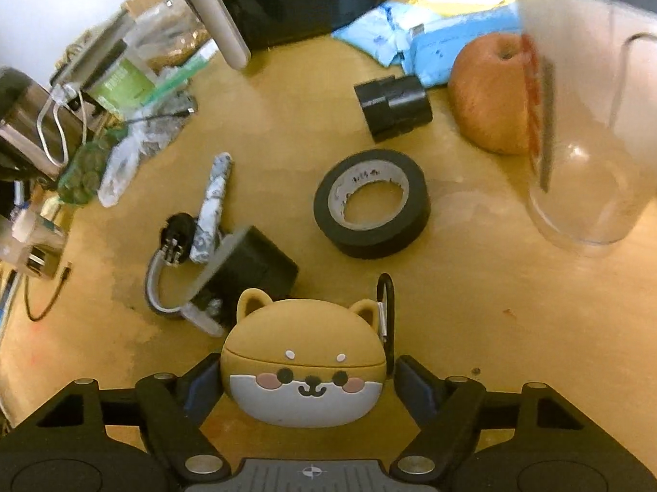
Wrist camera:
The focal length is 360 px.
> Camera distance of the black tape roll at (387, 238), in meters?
Approximately 0.199 m.
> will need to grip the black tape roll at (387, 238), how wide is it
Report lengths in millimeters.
70 mm or so.
